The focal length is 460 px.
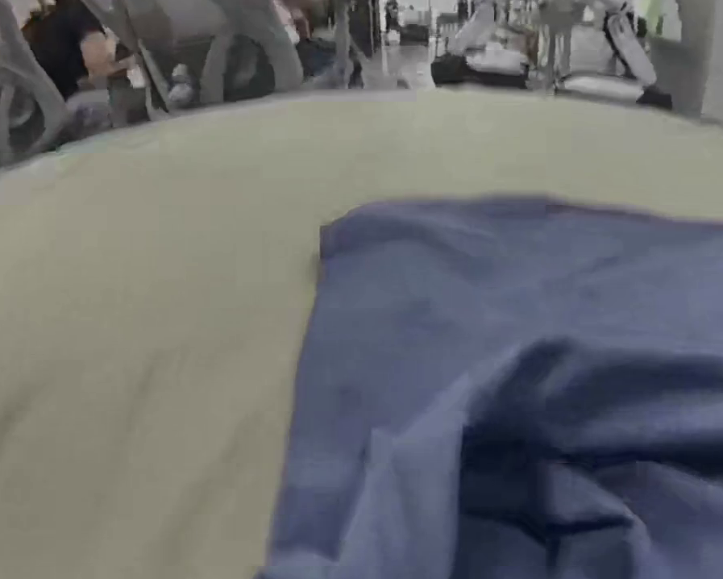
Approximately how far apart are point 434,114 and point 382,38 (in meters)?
6.34

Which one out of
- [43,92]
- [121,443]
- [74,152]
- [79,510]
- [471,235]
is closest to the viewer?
[79,510]

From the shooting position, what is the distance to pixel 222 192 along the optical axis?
14.63 inches

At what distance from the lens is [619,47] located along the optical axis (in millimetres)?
2317

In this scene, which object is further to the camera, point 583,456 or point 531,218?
point 531,218

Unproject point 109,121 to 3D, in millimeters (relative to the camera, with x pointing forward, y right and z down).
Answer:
(1361, -825, -604)

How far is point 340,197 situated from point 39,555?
0.28 meters

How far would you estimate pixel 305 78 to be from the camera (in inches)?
44.91

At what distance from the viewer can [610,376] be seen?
15.5 cm

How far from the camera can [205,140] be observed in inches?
22.68

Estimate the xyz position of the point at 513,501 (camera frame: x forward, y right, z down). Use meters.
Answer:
(0.134, 0.051, 0.068)

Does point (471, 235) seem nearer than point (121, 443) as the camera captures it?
No

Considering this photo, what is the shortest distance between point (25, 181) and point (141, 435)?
80.4cm

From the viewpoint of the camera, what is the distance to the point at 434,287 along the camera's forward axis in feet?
0.67

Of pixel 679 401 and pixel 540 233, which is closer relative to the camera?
pixel 679 401

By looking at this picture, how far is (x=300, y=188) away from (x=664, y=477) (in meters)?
0.31

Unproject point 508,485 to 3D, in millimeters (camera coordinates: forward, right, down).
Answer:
(139, 50, 65)

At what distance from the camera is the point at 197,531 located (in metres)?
0.12

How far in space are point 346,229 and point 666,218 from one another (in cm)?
20.9

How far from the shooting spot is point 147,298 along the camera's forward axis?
23.7 cm

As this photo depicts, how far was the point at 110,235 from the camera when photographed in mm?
332

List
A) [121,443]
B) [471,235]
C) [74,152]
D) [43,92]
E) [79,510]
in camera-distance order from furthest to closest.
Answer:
[43,92], [74,152], [471,235], [121,443], [79,510]

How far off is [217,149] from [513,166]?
0.33m
